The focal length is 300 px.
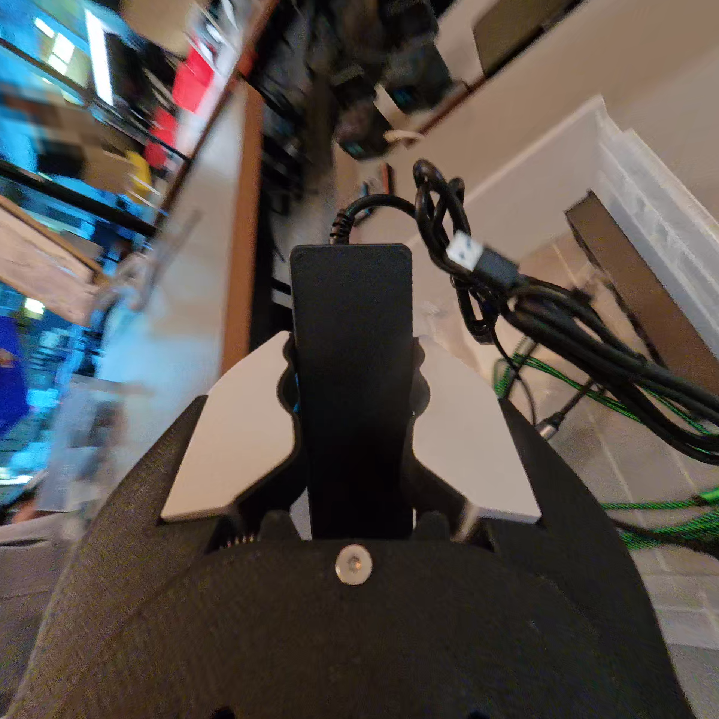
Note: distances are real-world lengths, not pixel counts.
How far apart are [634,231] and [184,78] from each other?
2144mm

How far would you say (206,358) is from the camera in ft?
1.234

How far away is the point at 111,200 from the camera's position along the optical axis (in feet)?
11.001

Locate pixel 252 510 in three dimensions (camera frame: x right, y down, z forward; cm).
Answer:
(-2.3, 3.3, 6.5)

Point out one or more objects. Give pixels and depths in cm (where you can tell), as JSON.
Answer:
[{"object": "flat black USB hub", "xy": [352, 350], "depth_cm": 11.5}, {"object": "clear plastic bin", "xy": [642, 202]}]

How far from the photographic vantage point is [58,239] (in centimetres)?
61.2

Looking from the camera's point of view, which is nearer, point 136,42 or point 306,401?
point 306,401

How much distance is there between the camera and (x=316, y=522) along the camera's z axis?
12.4 centimetres

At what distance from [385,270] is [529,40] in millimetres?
439

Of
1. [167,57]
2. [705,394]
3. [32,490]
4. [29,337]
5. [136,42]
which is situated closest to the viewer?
[705,394]

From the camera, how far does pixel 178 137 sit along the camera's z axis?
1.931m

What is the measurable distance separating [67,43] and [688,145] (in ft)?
27.611

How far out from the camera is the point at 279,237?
7.622ft

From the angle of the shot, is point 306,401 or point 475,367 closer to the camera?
point 306,401

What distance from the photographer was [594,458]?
0.763 ft

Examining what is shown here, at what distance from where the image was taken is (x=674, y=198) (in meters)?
0.152

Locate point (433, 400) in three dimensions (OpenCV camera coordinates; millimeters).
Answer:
(22, 12, 90)

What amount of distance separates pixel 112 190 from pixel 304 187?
1.256 m
